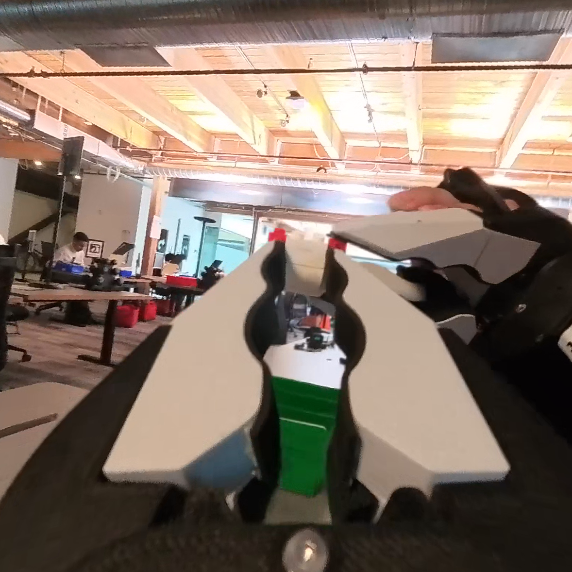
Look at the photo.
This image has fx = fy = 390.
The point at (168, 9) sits 261 cm from the camera.
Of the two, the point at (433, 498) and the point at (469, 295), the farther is the point at (469, 295).
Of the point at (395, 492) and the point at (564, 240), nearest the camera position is the point at (395, 492).
